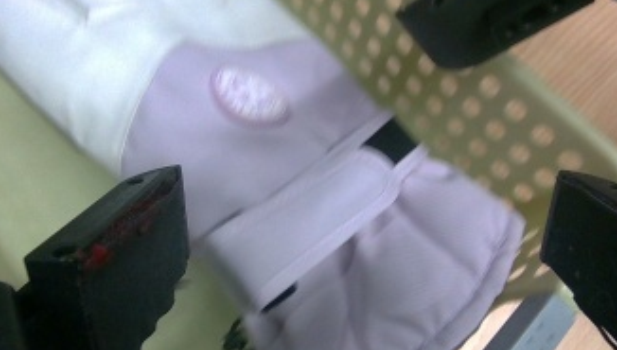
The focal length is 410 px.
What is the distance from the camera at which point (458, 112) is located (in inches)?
7.47

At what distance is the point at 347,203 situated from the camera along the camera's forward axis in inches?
5.42

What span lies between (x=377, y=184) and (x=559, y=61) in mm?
233

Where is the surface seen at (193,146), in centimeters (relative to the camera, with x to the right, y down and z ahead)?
(-3.8, -0.9, 13.7)

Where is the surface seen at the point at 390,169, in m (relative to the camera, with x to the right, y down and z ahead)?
(0.030, -0.002, 0.150)

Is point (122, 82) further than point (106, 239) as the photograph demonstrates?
Yes

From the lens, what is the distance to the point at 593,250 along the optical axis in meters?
0.077

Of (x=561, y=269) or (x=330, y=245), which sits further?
(x=330, y=245)

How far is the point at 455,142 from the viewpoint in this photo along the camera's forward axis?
0.200 m

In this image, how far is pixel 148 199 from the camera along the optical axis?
78 mm

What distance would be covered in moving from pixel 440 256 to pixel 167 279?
96 millimetres

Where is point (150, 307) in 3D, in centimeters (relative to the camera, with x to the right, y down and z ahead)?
(-3.0, 2.5, 7.9)

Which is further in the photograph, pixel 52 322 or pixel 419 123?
pixel 419 123

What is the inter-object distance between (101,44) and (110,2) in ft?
0.067

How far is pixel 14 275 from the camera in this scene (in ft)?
0.566

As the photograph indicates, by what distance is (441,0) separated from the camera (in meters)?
0.096

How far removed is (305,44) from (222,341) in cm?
13.1

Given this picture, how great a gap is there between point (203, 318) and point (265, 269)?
7.3 cm

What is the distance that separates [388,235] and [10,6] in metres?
0.162

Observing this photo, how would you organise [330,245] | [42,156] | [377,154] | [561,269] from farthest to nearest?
[42,156] > [377,154] > [330,245] > [561,269]

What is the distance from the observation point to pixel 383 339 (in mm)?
133

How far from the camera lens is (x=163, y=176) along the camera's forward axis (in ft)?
0.280

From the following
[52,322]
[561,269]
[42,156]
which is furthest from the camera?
[42,156]
